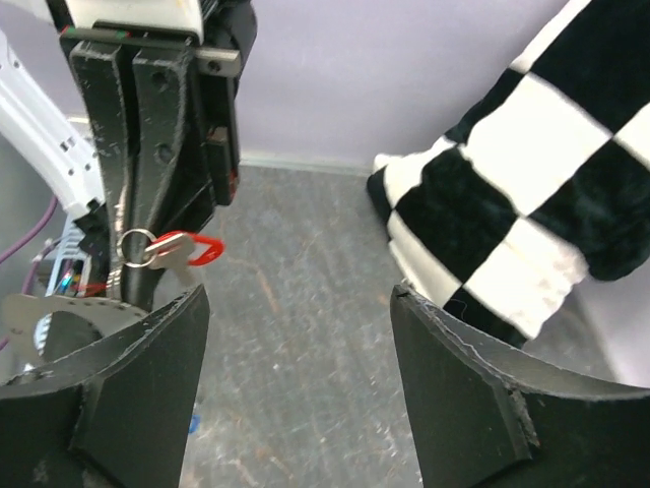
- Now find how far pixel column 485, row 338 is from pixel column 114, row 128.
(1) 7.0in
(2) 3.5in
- 1
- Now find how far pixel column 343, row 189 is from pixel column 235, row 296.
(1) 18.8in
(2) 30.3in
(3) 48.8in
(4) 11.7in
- 4
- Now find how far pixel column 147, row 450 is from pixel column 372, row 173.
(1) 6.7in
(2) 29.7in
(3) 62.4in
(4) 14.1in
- 2
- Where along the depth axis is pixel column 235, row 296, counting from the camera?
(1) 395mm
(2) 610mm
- 2
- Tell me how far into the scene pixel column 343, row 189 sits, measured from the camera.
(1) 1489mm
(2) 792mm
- 2
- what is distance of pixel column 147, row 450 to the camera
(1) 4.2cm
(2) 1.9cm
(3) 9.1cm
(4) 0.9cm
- 3
